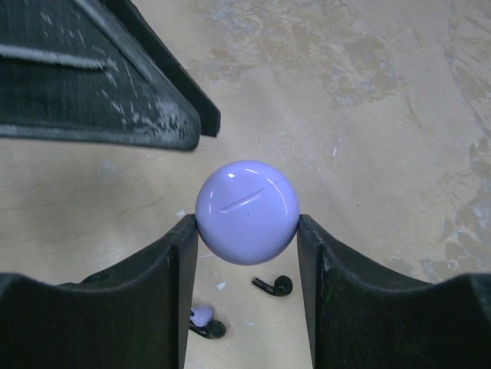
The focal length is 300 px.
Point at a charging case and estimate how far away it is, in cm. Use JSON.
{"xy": [247, 211], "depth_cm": 13.3}
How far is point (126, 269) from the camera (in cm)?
8.1
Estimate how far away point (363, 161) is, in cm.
27.9
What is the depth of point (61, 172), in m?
0.279
